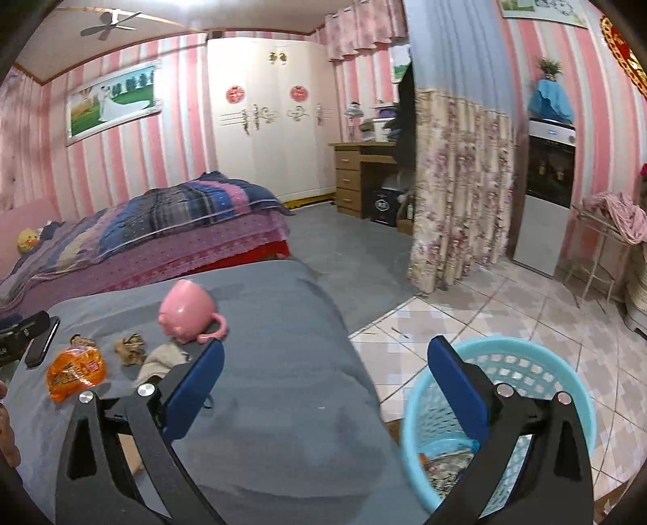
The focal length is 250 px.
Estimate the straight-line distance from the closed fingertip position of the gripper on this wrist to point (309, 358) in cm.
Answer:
17.4

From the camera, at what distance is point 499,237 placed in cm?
124.3

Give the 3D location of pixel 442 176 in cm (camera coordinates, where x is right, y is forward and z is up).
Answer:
(47.8, 88.2, 36.0)

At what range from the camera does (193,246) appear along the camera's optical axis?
1.116 metres

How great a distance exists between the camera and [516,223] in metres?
1.385

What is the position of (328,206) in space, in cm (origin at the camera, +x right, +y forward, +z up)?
(4.3, 287.4, 69.4)

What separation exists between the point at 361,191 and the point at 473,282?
136.7 cm

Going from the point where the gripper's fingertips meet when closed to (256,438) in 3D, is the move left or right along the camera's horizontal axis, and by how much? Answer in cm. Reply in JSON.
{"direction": "left", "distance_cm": 6.6}

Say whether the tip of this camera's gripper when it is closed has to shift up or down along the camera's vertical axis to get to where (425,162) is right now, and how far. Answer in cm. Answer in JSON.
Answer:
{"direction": "up", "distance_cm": 45.4}

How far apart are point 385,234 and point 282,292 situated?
1698 mm

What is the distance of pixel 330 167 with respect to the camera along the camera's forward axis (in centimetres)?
300.2

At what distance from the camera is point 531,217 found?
1.196m

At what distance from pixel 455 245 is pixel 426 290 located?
261 mm

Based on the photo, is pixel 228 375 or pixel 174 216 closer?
pixel 228 375

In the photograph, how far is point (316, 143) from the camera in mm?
2773

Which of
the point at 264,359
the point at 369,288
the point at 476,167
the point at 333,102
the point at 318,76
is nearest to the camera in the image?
the point at 264,359

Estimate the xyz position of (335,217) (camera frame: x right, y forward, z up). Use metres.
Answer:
(0.110, 2.470, 0.479)

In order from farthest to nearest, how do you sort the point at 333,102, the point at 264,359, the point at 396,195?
1. the point at 333,102
2. the point at 396,195
3. the point at 264,359

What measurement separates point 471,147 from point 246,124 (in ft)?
7.318

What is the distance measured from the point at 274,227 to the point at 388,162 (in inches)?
45.11

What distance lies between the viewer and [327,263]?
1.601 m

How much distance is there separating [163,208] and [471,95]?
1.605 m

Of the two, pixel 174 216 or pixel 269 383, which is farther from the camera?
pixel 174 216

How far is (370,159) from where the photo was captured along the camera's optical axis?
2019 mm

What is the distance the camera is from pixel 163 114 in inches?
82.76

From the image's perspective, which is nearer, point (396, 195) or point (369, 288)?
point (369, 288)

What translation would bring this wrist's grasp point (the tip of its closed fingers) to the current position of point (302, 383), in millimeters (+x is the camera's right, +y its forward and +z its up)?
(-25, 123, -94)
